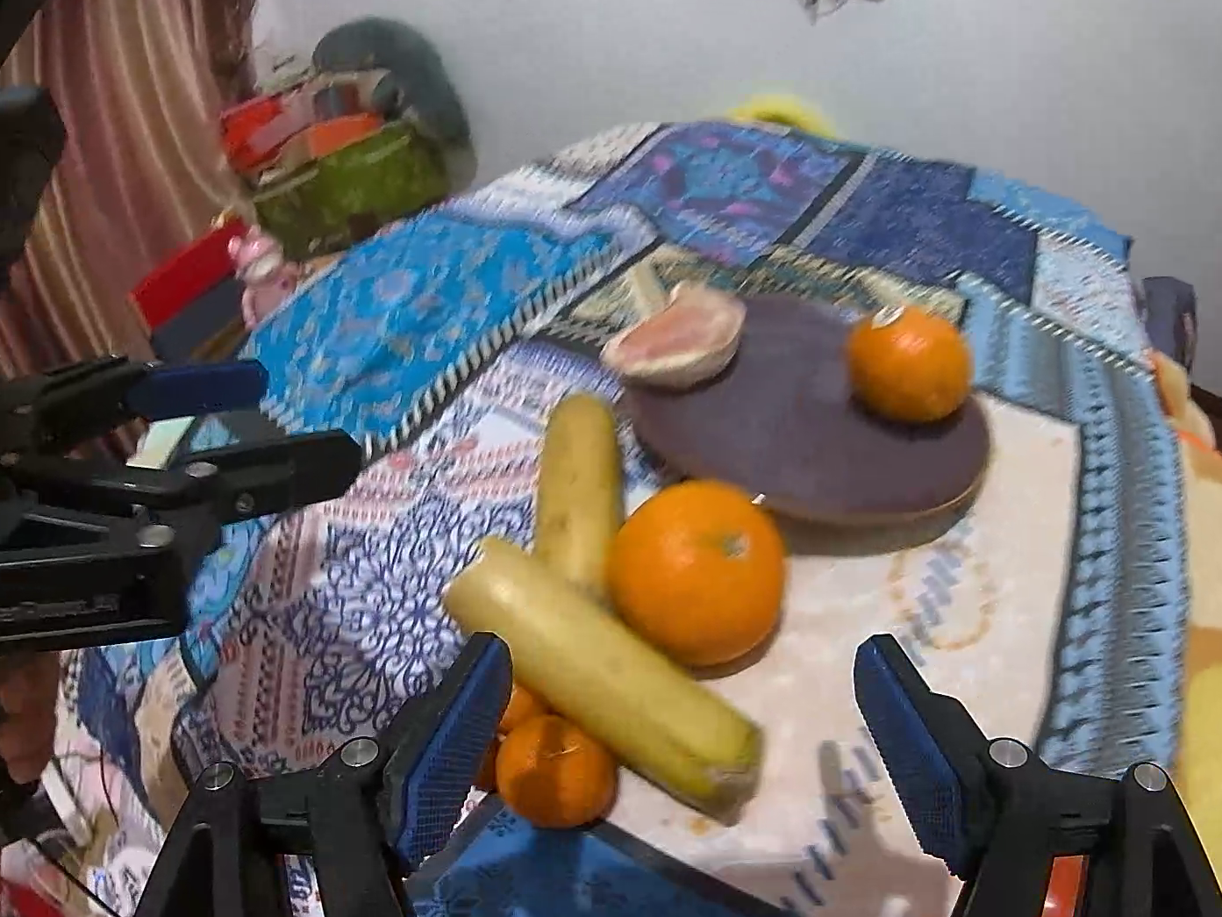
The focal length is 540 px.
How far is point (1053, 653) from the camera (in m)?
0.186
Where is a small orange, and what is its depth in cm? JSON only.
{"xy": [555, 770], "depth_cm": 14.2}
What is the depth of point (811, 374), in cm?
29.3
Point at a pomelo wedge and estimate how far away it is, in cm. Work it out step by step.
Location: (674, 337)
Edge pixels: (656, 311), (711, 379)
Span in pixels = √((711 − 656)² + (379 − 311)²) = 87 px
Actual span ≈ 4.6 cm
Distance from the camera = focal length × actual span ÷ span in pixels = 540 × 4.6 ÷ 87 = 28.6 cm
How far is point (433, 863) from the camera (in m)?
0.137
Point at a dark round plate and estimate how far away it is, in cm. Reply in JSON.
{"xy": [783, 444], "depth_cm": 25.6}
